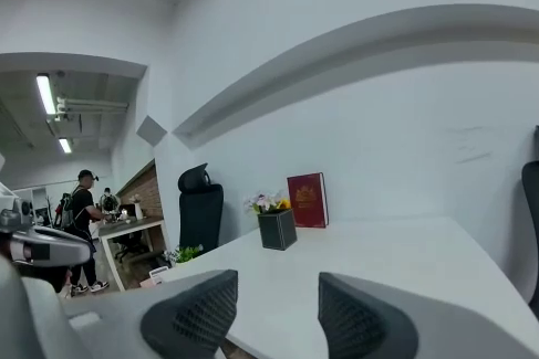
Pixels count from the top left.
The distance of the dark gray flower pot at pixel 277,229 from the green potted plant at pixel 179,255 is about 72.7 centimetres.
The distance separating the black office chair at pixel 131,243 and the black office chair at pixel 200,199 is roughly 276.7 centimetres.
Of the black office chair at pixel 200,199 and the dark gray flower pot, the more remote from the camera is the black office chair.
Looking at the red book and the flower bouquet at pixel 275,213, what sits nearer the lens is the flower bouquet.
